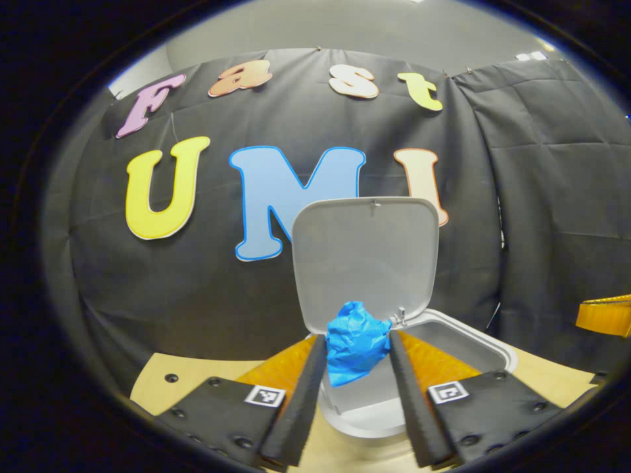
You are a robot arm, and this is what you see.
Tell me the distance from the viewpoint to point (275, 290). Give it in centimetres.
Looks like 57.6 centimetres.
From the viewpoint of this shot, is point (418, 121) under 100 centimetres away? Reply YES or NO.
YES
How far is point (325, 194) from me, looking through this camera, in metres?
Close to 0.604 metres.
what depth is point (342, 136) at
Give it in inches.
I'd say 24.6 inches.
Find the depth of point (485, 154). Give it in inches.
The depth is 23.9 inches.
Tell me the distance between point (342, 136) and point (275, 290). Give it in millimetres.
That's roughly 585 millimetres.
